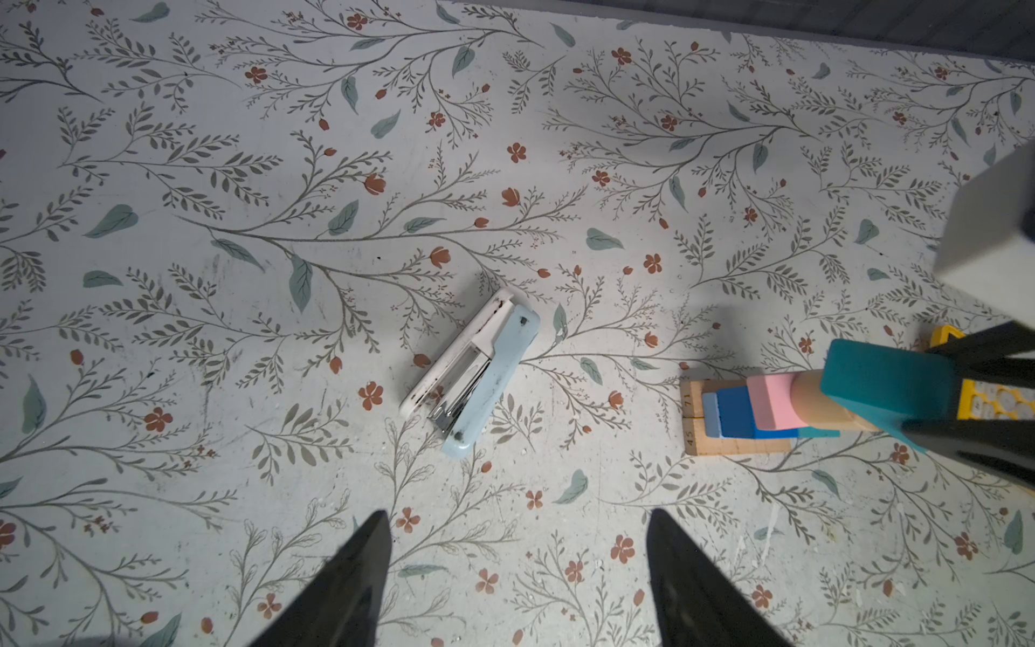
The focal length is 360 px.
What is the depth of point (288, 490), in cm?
22.9
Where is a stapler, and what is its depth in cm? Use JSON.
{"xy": [461, 387], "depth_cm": 23.1}
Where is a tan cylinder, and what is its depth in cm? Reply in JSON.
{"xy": [817, 410], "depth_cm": 19.2}
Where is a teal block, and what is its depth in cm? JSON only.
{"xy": [892, 385], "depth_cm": 16.2}
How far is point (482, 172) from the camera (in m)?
0.296
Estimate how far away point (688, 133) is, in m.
0.333
